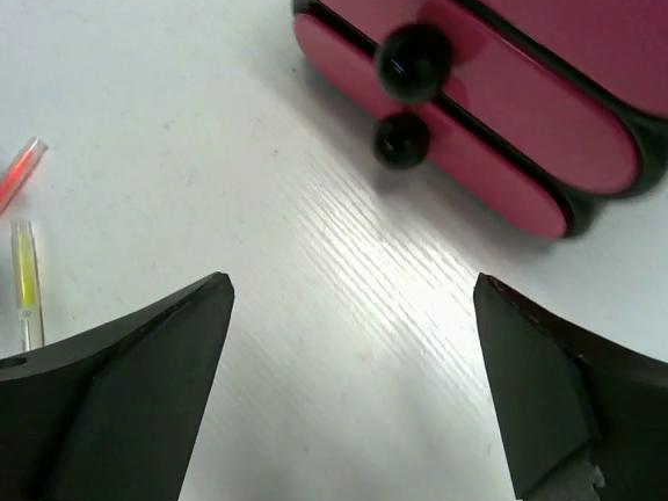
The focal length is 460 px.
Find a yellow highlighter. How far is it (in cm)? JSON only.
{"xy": [24, 246], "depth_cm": 25.7}
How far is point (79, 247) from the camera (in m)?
0.257
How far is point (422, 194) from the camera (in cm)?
26.1
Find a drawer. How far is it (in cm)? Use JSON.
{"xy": [537, 210], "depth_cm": 21.5}
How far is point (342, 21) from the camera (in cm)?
21.7
